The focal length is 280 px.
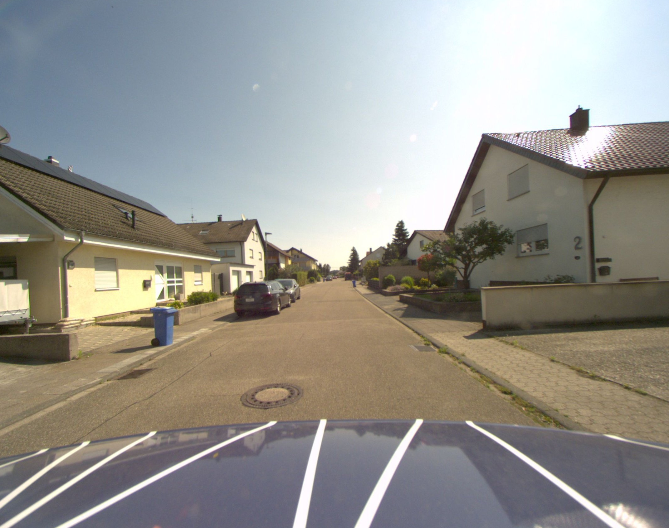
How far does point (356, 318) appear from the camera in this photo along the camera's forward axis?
11.1 metres

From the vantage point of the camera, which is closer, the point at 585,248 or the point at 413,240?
the point at 585,248

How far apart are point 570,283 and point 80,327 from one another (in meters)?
16.9

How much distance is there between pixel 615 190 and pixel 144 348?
15438 mm

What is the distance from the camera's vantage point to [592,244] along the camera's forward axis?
999cm

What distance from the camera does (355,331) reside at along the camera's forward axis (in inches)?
328

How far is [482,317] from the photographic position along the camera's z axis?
7.03 metres

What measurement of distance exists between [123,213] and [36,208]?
20.6 ft

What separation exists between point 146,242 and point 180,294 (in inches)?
189

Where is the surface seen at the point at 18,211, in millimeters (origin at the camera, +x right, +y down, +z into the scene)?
(-9761, -1603, 8464)

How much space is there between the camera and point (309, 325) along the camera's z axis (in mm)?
9376

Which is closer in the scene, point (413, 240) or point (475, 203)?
point (475, 203)

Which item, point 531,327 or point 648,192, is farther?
point 648,192

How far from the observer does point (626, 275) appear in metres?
10.0

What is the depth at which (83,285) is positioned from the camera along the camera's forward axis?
974 cm

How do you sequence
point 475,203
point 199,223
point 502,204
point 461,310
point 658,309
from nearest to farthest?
point 658,309, point 461,310, point 502,204, point 475,203, point 199,223

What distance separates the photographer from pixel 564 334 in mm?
6880

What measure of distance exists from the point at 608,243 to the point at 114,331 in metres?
17.1

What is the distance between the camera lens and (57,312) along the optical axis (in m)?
8.76

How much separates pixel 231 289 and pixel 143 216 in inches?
333

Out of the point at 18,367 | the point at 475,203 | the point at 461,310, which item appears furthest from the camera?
the point at 475,203

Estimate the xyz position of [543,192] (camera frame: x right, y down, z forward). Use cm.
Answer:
(837, -283, 1194)

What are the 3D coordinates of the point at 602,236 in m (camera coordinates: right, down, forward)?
(9.02, -0.90, 10.04)
